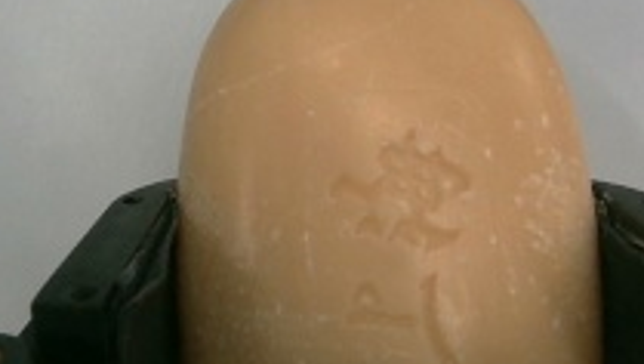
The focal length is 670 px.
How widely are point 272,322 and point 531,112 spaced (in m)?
0.041

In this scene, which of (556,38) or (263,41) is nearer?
(263,41)

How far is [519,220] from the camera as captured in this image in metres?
0.078

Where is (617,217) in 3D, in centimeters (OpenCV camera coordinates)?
(3.9, 0.5, 8.8)

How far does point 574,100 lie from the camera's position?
16.7 cm

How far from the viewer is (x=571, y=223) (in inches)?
3.23

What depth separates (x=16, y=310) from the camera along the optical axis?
0.152 m

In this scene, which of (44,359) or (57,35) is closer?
(44,359)

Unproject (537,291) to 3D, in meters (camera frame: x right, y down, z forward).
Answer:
(0.025, 0.013, 0.077)

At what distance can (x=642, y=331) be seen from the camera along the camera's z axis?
7.9 cm

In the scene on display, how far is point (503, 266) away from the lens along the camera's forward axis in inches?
2.99

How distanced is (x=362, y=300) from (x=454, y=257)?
0.037ft

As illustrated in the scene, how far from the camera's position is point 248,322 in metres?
0.076

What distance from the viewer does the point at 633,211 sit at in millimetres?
87

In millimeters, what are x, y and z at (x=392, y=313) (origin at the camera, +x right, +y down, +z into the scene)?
(8, 14, 73)

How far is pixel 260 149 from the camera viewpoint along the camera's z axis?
0.079 meters

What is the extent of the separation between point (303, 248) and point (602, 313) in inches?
1.62

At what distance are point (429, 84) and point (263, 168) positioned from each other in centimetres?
2.2

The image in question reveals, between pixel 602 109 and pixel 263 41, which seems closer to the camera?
pixel 263 41

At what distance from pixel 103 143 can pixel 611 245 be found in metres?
0.118

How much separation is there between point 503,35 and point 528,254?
0.096ft
